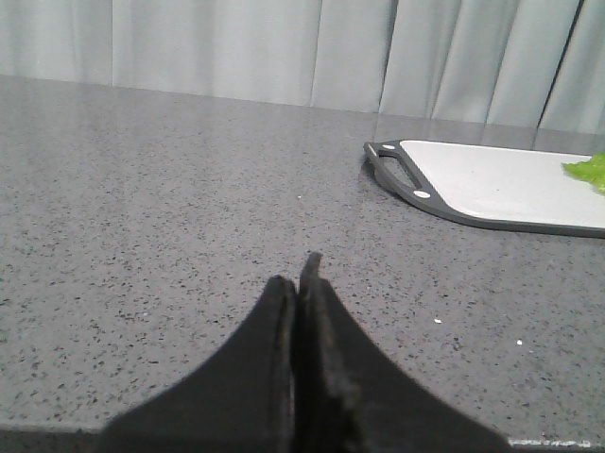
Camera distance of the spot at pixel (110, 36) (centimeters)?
It's 70.4 cm away.
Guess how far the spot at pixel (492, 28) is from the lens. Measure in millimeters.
Close to 738 mm.
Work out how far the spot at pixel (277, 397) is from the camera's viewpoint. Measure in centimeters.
7.0 cm from the camera.
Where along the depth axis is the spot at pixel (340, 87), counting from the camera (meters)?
Roughly 0.753 m.
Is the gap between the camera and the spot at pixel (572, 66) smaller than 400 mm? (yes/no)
no
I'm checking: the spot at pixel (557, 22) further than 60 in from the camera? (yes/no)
no
